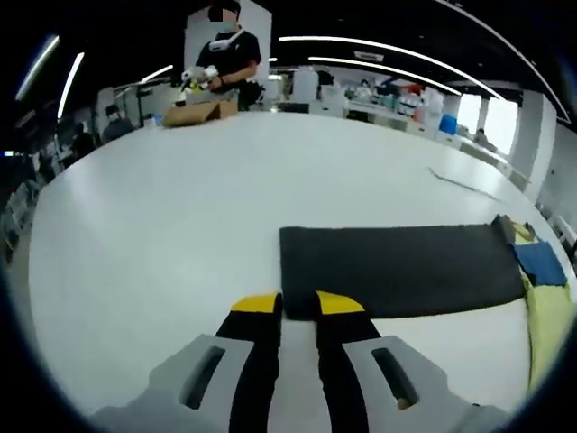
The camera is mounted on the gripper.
does the point at (368, 65) exceed 800 centimeters in distance from the camera
Answer yes or no.
no
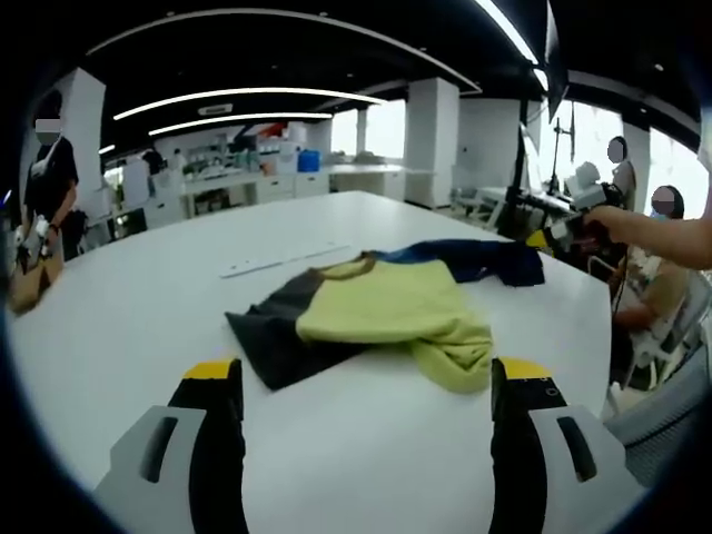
does the thin pale strip at (284, 261) exceed 60 centimeters in distance from the camera
Answer yes or no.
no
